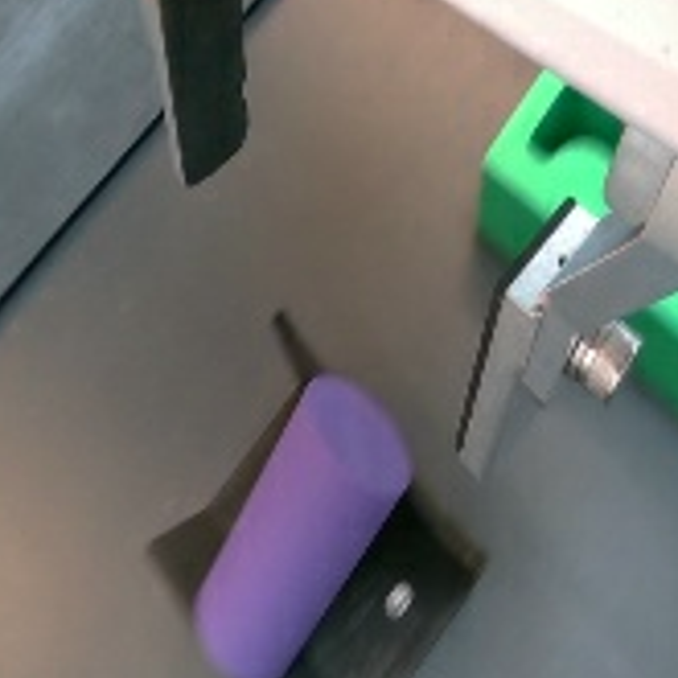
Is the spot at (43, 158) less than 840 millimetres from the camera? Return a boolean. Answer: true
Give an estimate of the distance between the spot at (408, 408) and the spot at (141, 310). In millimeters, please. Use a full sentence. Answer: From the spot at (408, 408) to the spot at (141, 310) it is 166 millimetres.
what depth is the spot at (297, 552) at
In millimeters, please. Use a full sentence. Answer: The range from the camera to the spot at (297, 552) is 247 millimetres.
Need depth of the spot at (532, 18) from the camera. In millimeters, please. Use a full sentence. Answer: As far as I can tell, the spot at (532, 18) is 86 millimetres from the camera.
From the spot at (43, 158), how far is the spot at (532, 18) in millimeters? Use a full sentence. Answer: Measured point to point, the spot at (43, 158) and the spot at (532, 18) are 370 millimetres apart.
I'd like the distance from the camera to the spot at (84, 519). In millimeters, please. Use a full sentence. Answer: In camera coordinates, the spot at (84, 519) has a depth of 350 millimetres.
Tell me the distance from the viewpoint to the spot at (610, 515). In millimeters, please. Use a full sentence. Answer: Along the camera's viewing axis, the spot at (610, 515) is 317 millimetres out.
